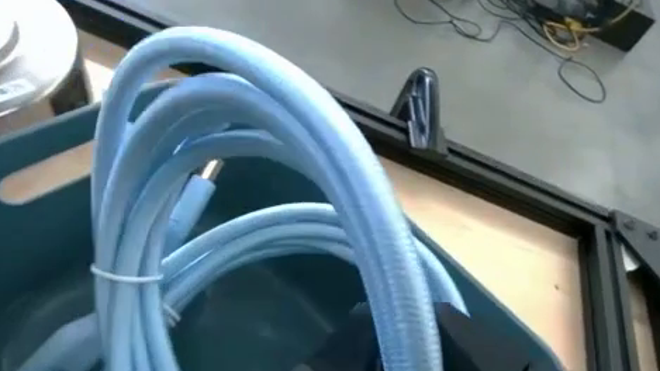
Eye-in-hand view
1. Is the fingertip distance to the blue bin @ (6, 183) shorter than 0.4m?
Yes
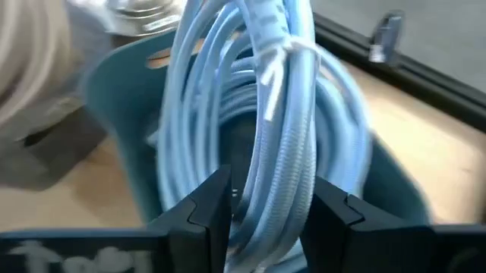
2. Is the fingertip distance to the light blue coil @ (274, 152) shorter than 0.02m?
No
